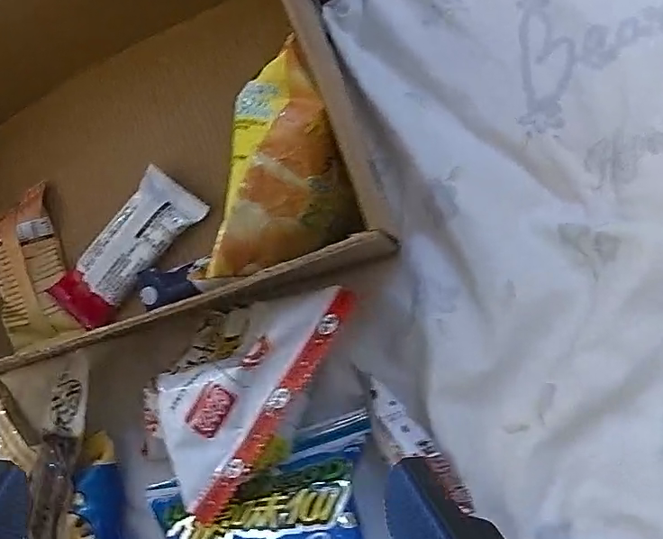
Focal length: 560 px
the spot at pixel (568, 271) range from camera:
228 millimeters
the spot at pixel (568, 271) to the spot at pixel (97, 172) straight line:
267 millimeters
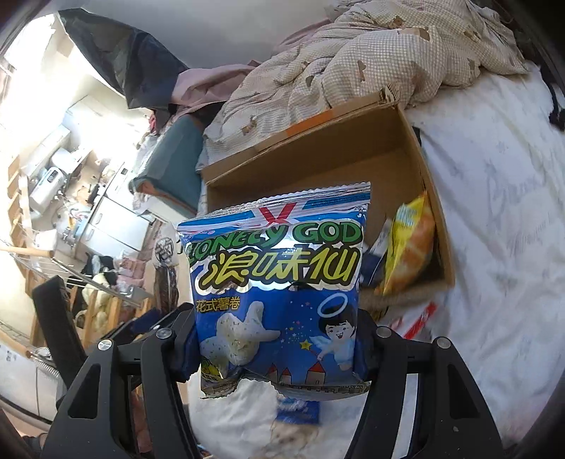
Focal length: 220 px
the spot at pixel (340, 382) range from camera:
69 millimeters
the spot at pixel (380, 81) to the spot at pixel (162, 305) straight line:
485 millimeters
